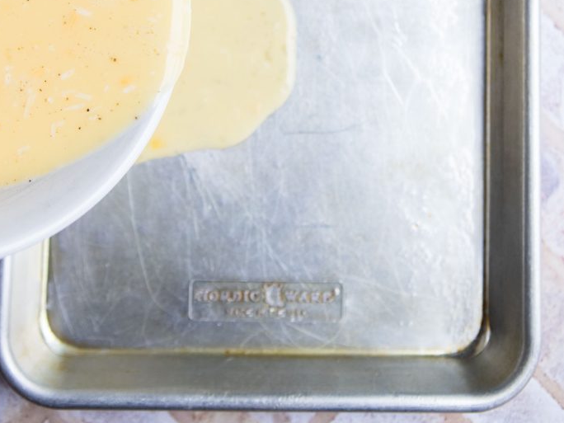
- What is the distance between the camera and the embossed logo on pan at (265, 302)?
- Looking through the camera, the embossed logo on pan at (265, 302) is about 59.0 cm away.
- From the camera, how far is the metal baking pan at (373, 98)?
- Measured from the camera, the metal baking pan at (373, 98) is 59.2 cm away.
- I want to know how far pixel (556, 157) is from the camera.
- From where the picture was taken, pixel (556, 157) is about 60.7 cm away.
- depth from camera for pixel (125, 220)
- Relative to the camera, pixel (125, 220) sits at a depth of 58.8 cm.
